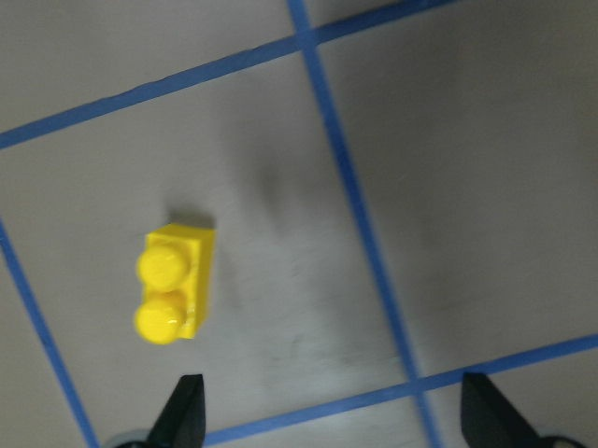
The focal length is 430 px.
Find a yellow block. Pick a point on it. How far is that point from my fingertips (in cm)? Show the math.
Where the fingertips would meet: at (335, 381), depth ≈ 16.0 cm
Yellow block: at (175, 260), depth ≈ 23.8 cm
Ahead = object depth - fingertip depth = 23.8 - 16.0 = 7.8 cm
Right of the fingertips ≈ -8.2 cm
Down from the fingertips ≈ -3.8 cm
Total distance = sqrt(ahead^2 + right^2 + down^2) = sqrt(7.8^2 + (-8.2)^2 + (-3.8)^2) = 11.9 cm
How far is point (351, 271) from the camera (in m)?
0.28
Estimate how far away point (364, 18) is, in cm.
25.7
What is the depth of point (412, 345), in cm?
29.1
